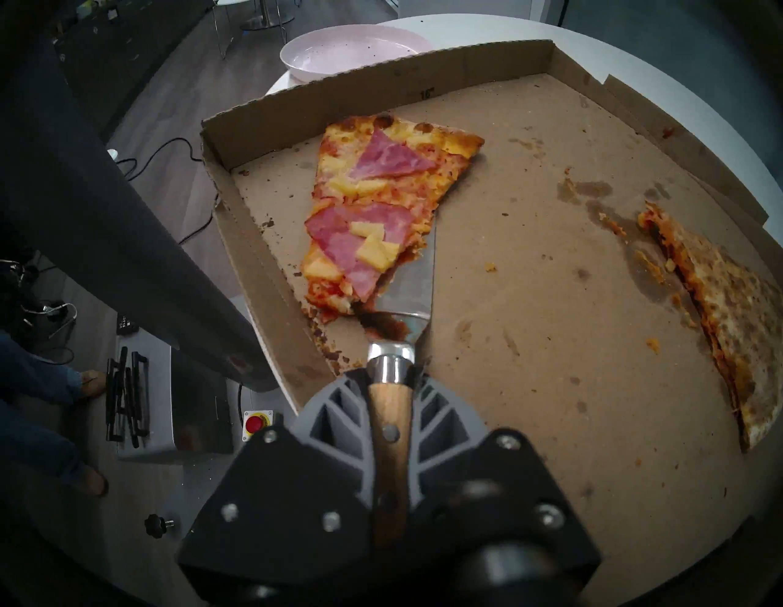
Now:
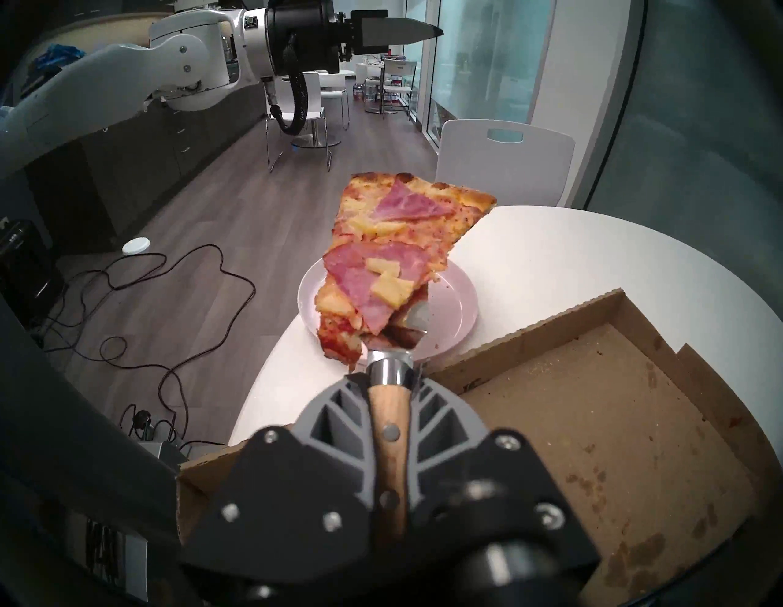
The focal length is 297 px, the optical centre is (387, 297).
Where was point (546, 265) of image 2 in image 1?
hidden
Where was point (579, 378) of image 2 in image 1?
[518, 93]
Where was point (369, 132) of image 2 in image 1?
[325, 3]
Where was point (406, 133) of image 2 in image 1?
[366, 2]
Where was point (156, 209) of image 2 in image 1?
[116, 121]
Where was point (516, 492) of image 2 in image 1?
on the gripper
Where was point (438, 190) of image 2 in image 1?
moved
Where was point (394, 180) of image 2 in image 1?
moved
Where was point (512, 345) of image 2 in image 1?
[457, 56]
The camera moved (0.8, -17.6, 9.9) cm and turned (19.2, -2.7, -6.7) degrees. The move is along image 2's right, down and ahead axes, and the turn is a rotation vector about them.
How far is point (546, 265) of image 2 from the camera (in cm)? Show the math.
Match in image 1: hidden, so can't triangulate
Depth by eye ≈ 39.8 cm
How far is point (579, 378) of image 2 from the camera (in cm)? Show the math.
Match in image 1: (518, 93)
Lens distortion: too large to triangulate
Depth by eye ≈ 25.8 cm
